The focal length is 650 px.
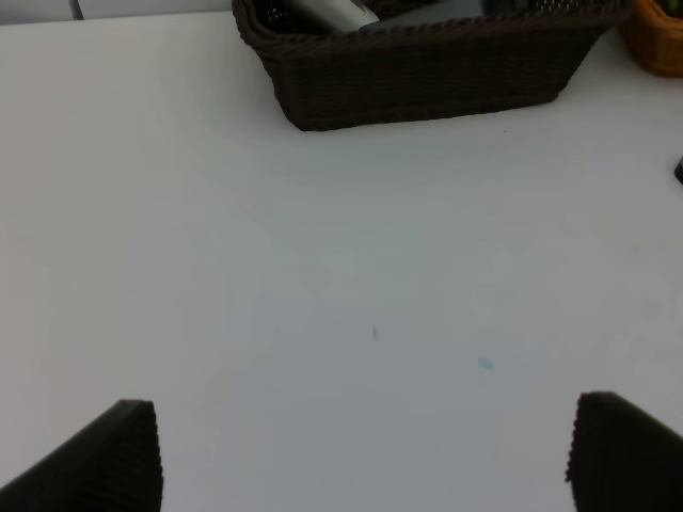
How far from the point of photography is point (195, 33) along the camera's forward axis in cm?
61.5

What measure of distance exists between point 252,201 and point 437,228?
0.142m

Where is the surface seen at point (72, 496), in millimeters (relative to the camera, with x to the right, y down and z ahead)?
(-37, 32, 88)

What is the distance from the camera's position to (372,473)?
0.377 meters

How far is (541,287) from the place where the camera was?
45.7 cm

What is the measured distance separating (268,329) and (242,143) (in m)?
0.177

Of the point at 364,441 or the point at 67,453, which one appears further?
the point at 364,441

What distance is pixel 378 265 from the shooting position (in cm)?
46.5

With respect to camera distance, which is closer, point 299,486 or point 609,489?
point 609,489

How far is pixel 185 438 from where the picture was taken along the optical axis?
38.6cm

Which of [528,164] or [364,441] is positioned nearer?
[364,441]

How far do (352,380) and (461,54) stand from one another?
25.8 centimetres

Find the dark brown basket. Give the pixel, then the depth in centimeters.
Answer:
(427, 76), 50.5 centimeters

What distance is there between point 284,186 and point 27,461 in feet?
0.839

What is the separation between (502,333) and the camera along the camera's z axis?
0.434 metres

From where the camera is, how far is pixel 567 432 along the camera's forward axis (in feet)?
1.294

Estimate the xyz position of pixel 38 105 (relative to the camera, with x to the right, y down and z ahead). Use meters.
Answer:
(-0.260, -0.131, 0.552)

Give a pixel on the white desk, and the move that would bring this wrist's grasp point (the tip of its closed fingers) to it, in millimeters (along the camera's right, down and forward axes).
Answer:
(320, 267), offset (-23, -25, 338)

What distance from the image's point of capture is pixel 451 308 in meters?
0.444
